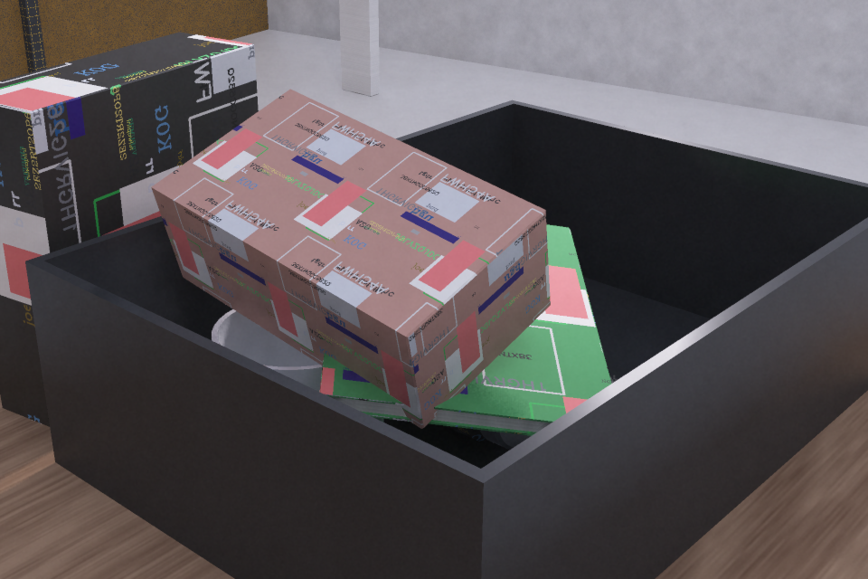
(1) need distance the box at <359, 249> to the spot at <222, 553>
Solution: Approximately 159 mm.
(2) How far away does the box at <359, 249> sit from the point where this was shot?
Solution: Approximately 551 mm.
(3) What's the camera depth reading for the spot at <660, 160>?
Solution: Approximately 808 mm.
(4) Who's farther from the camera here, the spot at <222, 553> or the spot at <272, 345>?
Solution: The spot at <272, 345>.
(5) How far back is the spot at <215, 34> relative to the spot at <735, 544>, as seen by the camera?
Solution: Approximately 3638 mm.
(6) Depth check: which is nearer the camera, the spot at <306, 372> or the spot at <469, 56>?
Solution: The spot at <306, 372>.
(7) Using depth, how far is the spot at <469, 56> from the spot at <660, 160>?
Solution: Approximately 3290 mm.
